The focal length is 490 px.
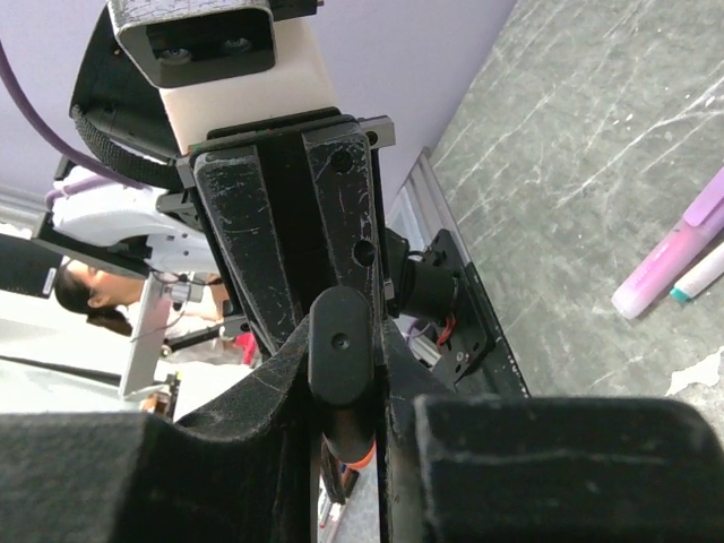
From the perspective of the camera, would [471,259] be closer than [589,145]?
No

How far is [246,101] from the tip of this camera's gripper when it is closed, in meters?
0.091

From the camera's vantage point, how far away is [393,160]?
77.4 centimetres

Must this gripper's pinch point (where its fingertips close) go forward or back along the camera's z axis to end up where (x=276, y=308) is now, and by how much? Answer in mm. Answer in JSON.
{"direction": "forward", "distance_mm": 24}

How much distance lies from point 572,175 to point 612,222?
7.3 centimetres

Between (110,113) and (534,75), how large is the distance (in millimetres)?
459

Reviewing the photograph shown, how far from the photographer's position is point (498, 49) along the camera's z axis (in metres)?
0.628

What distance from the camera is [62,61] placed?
65.8cm

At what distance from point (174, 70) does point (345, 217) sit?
0.238ft

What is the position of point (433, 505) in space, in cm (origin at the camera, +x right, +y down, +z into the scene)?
(0.4, 1.4, 3.0)

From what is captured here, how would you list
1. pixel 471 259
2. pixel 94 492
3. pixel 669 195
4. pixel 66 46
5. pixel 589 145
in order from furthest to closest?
pixel 66 46
pixel 471 259
pixel 589 145
pixel 669 195
pixel 94 492

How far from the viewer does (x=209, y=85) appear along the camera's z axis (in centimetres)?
16.9

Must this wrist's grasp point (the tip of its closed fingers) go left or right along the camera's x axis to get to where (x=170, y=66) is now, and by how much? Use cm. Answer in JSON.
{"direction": "left", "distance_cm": 5.9}

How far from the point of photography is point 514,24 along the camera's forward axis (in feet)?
1.989

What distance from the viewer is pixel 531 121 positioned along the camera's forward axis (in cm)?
51.7

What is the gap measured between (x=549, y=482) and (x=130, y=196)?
1.291ft

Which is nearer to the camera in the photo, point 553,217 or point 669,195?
point 669,195

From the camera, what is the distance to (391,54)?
66.4 centimetres

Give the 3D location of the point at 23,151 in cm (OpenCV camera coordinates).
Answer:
(-50.7, -18.0, 74.0)

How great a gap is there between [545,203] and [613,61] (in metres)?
0.134

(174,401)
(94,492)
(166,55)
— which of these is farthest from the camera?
(174,401)

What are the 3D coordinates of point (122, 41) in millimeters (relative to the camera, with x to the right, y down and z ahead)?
(-68, -65, 139)

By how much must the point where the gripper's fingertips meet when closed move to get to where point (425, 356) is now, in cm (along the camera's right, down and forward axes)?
(7.6, 8.0, 41.5)

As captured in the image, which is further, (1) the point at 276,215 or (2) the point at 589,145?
(2) the point at 589,145

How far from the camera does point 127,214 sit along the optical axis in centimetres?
37.7

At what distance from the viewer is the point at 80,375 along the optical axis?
3.471 meters

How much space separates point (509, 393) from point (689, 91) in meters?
0.275
